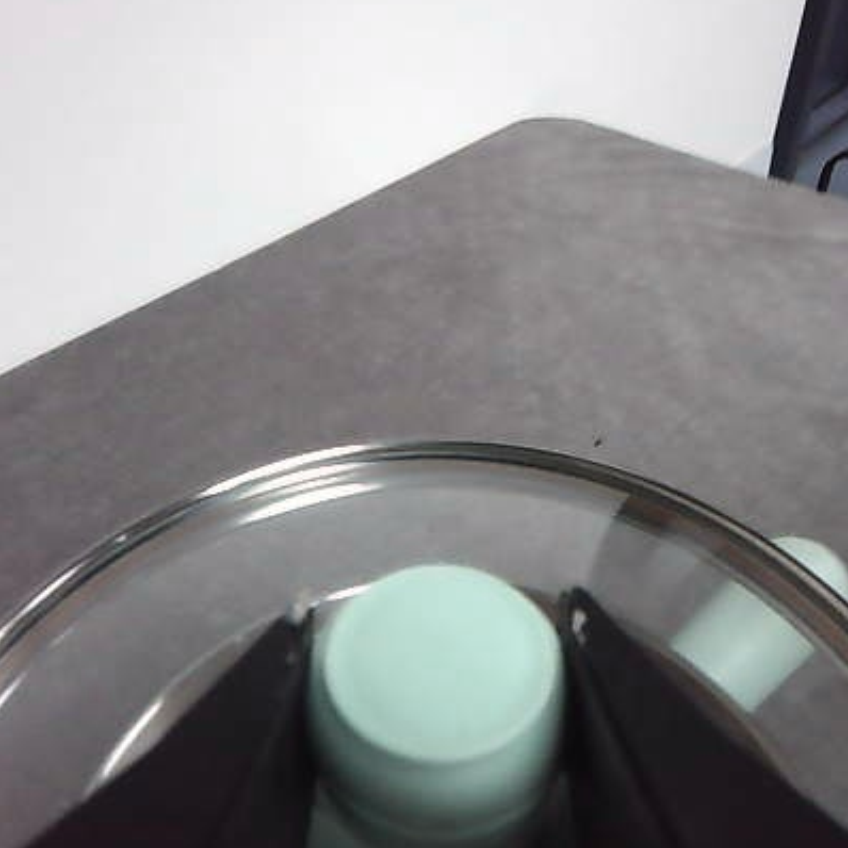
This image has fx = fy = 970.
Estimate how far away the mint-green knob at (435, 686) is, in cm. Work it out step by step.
Actual span ≈ 3.1 cm
Edges: (435, 565), (435, 842)
Span in pixels = 842 − 565 = 277 px
Distance = focal length × actual span ÷ span in pixels = 970 × 3.1 ÷ 277 = 10.9 cm
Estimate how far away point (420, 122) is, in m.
0.757
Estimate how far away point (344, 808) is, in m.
0.106
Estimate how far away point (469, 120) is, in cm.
80.3
